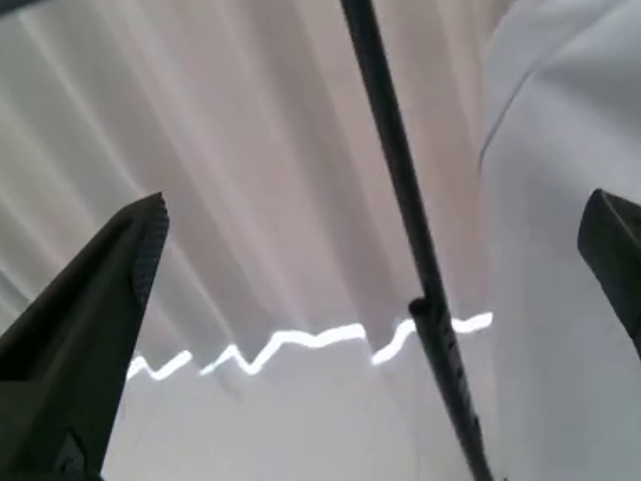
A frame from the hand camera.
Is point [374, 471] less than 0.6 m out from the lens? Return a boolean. False
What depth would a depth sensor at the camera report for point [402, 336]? 1.41 m from the camera.
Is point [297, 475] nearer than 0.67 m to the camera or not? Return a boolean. False
